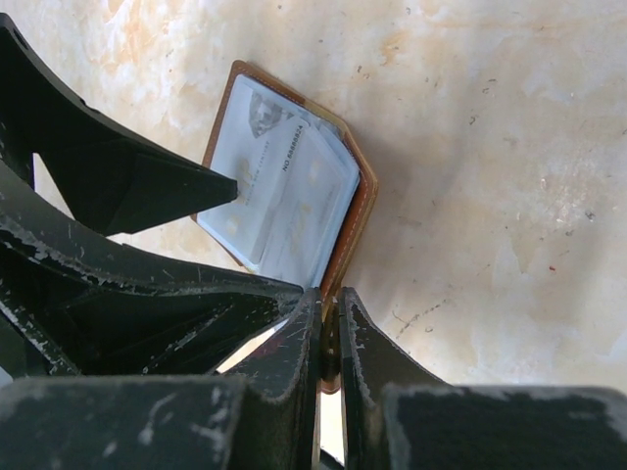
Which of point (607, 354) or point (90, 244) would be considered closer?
point (90, 244)

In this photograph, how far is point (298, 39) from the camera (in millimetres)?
216

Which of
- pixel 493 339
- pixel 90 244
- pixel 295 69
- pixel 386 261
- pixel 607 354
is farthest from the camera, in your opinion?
pixel 295 69

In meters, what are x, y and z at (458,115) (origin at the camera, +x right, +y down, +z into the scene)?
(0.057, -0.048, 0.164)

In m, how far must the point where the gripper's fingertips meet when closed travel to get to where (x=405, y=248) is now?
0.05

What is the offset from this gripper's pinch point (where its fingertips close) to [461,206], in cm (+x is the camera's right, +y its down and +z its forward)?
(5.2, -3.3, 1.8)

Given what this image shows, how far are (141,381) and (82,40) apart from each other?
1.409 feet

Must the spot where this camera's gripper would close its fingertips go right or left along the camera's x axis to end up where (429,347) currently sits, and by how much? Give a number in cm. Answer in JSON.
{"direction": "right", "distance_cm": 4.4}

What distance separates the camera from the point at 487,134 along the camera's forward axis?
6.19 inches

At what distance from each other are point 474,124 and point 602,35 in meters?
0.05

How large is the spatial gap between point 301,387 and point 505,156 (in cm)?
12.4

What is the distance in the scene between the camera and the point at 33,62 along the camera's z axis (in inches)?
6.44

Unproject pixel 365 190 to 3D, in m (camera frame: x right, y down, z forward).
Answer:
(0.021, -0.018, 0.167)

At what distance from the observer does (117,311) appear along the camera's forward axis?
131 millimetres

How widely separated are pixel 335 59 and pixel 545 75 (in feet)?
0.32

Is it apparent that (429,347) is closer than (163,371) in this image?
No

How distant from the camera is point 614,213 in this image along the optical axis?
0.431 ft

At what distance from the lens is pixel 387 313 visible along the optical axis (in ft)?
0.64

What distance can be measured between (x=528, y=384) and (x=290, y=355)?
0.12m

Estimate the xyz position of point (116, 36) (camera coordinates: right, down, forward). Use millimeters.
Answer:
(-153, -154, 340)

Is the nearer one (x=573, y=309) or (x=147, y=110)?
(x=573, y=309)

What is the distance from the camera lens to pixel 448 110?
0.547 feet

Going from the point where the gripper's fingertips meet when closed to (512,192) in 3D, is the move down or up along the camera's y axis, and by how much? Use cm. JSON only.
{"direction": "up", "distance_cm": 3.7}

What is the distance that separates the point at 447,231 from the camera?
6.77 inches

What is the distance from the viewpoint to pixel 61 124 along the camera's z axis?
0.18 m

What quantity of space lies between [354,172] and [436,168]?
35 millimetres

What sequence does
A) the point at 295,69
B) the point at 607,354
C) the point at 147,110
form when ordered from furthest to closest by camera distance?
the point at 147,110 → the point at 295,69 → the point at 607,354
